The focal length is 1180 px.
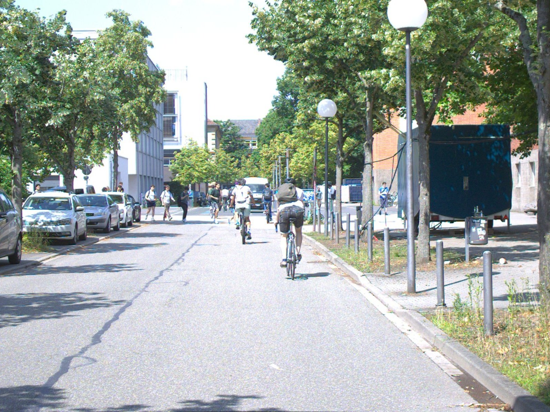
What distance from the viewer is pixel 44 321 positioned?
13.6 metres

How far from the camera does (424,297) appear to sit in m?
15.9

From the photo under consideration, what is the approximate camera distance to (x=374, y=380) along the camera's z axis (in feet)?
30.8

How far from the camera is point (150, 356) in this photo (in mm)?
10650

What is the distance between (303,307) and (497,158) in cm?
1809

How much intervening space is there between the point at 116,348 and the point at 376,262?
36.2ft

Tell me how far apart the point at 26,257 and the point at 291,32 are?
9.05 metres

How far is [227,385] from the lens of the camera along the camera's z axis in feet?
29.8

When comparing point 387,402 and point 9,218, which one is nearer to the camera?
point 387,402

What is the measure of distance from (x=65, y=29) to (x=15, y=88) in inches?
102

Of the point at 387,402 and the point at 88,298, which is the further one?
the point at 88,298

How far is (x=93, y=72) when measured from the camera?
3737 cm

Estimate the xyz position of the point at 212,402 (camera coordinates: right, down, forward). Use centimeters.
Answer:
(-45, 140, 843)

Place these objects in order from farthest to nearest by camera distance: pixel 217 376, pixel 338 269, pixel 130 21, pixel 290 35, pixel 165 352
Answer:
pixel 130 21 → pixel 290 35 → pixel 338 269 → pixel 165 352 → pixel 217 376

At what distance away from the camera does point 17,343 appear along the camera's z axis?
11.7 m

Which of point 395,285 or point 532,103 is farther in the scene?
point 532,103

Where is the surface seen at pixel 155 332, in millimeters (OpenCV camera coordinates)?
(-1270, 1335, 12485)

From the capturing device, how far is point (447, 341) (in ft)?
36.7

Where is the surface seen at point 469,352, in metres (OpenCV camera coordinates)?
(1.71, 1.28, 10.38)

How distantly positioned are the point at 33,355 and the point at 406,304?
19.0 ft

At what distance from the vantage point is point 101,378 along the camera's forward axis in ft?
31.2

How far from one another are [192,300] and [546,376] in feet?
25.4

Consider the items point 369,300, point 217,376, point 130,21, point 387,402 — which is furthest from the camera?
point 130,21
